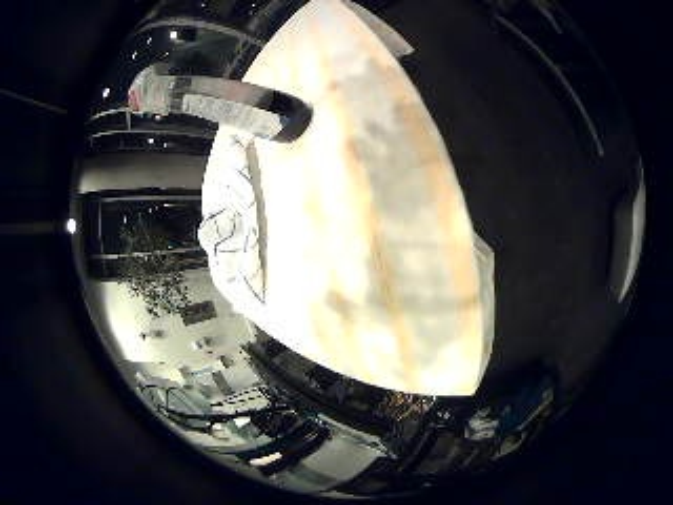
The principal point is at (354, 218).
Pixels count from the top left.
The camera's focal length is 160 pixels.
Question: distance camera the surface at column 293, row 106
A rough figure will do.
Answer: 16 centimeters

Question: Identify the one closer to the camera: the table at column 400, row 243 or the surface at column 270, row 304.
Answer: The table at column 400, row 243

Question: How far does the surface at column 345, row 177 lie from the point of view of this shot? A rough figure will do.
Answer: 16 centimeters

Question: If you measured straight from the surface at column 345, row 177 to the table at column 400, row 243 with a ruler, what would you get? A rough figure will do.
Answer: 8 centimeters

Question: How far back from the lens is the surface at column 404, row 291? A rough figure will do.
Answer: 13 centimeters

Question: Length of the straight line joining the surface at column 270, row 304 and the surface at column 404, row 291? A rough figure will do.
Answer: 30 centimeters

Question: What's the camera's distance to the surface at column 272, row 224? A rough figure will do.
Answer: 24 centimeters

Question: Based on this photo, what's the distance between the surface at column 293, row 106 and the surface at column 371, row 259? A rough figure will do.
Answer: 19 centimeters

